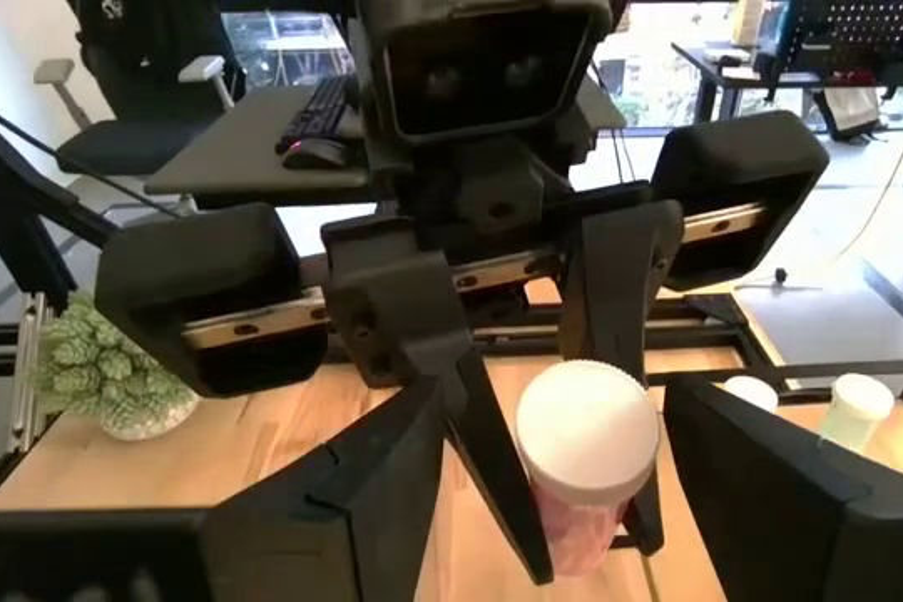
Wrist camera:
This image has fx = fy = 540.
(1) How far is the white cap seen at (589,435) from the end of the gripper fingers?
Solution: 0.6 inches
